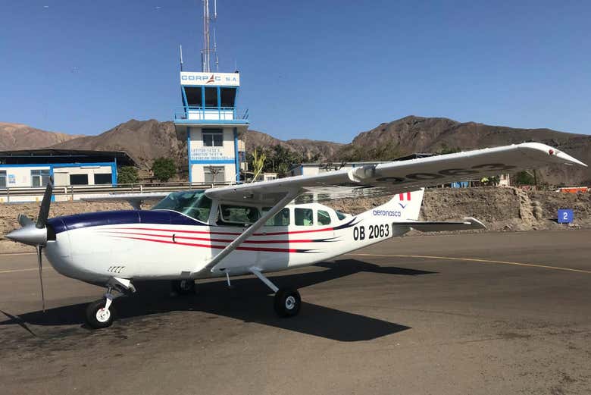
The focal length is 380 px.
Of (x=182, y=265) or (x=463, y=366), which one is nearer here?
(x=463, y=366)

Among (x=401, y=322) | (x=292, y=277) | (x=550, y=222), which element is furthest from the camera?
(x=550, y=222)

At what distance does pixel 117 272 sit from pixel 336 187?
3.64 m

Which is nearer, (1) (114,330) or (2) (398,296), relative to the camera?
(1) (114,330)

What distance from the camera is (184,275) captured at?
21.3 ft

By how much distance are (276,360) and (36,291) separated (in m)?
7.01

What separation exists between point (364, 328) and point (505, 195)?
21.8 metres

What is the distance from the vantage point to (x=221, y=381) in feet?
13.4

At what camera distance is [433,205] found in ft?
80.0

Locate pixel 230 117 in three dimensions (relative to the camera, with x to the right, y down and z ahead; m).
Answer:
(-5.66, -6.95, 33.59)

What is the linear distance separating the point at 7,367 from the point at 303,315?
407 centimetres

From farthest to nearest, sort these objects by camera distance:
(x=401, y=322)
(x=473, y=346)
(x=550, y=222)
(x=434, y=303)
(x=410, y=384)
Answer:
(x=550, y=222)
(x=434, y=303)
(x=401, y=322)
(x=473, y=346)
(x=410, y=384)

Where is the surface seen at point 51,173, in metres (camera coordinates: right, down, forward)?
(-19.41, -1.93, 30.66)

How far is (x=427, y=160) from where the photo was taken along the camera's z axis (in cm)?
480

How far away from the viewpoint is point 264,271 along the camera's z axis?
736 cm

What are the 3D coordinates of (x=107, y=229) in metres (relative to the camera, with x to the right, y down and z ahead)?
(-2.76, 0.47, 5.67)

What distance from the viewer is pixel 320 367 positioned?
4.40 metres

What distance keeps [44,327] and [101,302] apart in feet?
3.42

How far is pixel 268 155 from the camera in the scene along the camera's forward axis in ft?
215

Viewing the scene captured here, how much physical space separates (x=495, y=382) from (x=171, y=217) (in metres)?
4.99

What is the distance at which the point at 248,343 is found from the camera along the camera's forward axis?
523 centimetres

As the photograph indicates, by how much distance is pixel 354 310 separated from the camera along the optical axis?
22.2 ft
